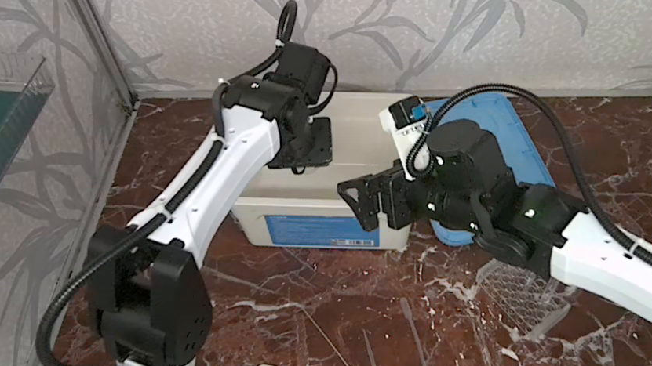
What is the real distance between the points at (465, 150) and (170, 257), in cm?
28.4
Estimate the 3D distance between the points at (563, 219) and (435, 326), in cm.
43.3
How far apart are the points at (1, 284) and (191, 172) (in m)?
0.547
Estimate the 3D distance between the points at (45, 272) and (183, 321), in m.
0.635
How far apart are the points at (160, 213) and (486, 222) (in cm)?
30.8
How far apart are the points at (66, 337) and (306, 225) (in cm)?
41.0
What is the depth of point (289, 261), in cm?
99.0
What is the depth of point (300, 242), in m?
0.980
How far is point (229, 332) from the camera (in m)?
0.908
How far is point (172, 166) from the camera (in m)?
1.123
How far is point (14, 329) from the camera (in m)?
0.907
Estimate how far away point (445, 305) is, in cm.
93.8
